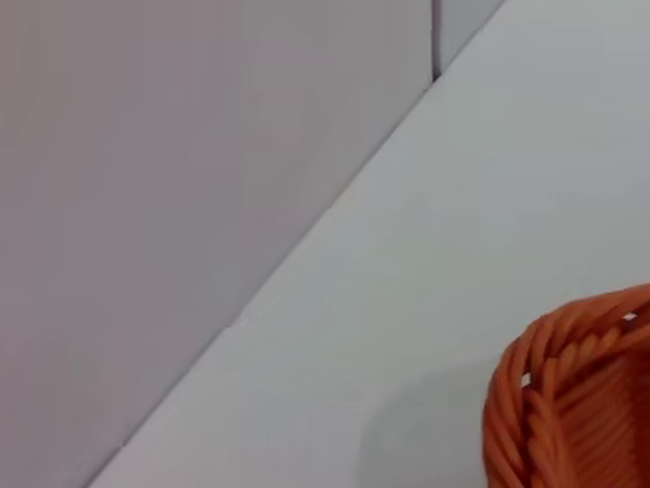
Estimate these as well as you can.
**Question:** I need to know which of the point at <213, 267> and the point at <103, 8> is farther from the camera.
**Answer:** point at <213, 267>

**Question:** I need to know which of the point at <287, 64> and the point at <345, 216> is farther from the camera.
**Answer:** point at <345, 216>

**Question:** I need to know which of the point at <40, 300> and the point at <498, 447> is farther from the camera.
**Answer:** point at <40, 300>

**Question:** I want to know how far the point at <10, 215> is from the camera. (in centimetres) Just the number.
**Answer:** 27.7

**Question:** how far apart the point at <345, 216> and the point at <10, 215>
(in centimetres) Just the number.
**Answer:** 16.5

